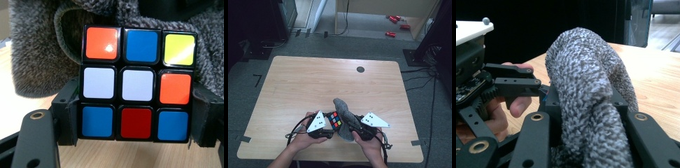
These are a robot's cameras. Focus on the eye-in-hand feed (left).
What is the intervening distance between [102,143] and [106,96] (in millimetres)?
121

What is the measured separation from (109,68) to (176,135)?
0.169 feet

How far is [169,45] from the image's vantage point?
0.262ft

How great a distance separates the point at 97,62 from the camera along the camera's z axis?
81 mm

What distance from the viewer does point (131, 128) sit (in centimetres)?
8.3

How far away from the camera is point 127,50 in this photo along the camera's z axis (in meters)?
0.080

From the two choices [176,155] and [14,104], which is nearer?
[176,155]

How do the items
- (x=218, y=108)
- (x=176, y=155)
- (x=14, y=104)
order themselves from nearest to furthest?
(x=218, y=108), (x=176, y=155), (x=14, y=104)

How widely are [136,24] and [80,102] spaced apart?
60 mm

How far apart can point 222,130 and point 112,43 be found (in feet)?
0.218

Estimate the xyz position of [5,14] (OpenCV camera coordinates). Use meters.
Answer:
(-0.983, -0.646, 1.415)

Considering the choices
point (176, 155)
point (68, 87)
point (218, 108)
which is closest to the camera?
point (218, 108)

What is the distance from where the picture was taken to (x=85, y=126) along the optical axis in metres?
0.084

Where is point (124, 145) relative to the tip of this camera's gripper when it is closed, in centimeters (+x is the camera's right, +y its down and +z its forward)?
(0.3, 7.1, 6.7)

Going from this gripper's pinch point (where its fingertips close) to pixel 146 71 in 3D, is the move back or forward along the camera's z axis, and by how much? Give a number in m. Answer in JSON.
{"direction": "back", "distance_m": 0.031}

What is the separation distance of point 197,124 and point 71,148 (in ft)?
0.498

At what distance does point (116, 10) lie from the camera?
4.18 inches

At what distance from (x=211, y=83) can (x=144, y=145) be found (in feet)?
0.336

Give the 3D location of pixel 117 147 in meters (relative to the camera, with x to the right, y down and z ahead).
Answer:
(0.006, 0.074, 0.178)

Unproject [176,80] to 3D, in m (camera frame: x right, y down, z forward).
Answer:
(0.034, -0.002, 0.081)

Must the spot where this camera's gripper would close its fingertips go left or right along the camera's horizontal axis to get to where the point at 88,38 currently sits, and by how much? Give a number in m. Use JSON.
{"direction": "left", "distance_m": 0.024}

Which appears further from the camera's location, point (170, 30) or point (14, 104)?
point (14, 104)

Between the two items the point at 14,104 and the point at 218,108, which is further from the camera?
the point at 14,104

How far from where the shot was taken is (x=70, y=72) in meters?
0.149

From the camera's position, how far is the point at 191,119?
82 mm

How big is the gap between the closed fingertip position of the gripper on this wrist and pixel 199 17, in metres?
0.075

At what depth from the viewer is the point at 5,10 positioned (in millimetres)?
1405
